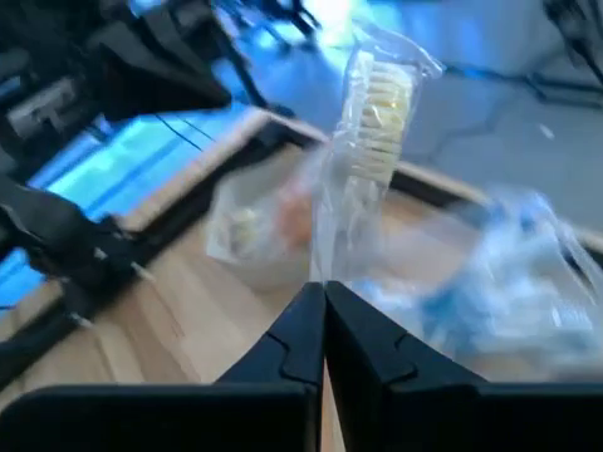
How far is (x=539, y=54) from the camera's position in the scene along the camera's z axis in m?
1.938

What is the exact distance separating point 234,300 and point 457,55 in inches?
86.02

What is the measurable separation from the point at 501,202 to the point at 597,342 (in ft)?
0.388

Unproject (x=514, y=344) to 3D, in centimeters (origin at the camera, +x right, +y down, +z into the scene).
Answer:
(15.9, 8.9, 30.9)

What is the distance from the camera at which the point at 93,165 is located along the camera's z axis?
3174mm

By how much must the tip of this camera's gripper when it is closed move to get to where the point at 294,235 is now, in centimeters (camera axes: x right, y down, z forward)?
(-1.6, -0.8, 35.9)

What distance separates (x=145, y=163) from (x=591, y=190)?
254.2cm

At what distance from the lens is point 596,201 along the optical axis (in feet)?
4.371

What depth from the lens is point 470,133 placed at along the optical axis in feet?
5.828

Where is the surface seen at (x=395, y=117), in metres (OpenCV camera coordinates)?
(0.023, -0.027, 0.102)

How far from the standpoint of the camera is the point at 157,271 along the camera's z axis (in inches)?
23.67

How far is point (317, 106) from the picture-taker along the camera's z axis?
8.105 ft

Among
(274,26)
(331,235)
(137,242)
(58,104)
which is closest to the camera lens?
(331,235)

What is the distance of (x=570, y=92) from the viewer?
1685 mm

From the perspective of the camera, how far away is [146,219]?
68.2cm

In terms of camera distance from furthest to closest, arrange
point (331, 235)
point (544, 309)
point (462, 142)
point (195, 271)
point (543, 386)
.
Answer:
point (462, 142)
point (195, 271)
point (544, 309)
point (331, 235)
point (543, 386)

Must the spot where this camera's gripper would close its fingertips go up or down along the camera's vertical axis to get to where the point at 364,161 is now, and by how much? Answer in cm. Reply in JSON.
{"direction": "up", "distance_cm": 3.5}

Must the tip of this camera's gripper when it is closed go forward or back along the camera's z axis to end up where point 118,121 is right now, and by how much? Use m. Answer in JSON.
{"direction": "forward", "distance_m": 0.145}

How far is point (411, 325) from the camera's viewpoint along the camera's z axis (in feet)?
1.108

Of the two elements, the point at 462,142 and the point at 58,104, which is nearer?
the point at 58,104

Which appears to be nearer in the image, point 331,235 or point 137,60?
point 331,235

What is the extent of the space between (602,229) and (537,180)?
28.6 cm

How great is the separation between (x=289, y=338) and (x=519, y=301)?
31.0cm

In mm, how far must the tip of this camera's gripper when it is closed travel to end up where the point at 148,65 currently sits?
192

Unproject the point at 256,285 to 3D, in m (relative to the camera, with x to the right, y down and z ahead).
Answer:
(-0.053, 0.071, 0.485)

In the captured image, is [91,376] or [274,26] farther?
[274,26]

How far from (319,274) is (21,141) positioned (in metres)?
0.196
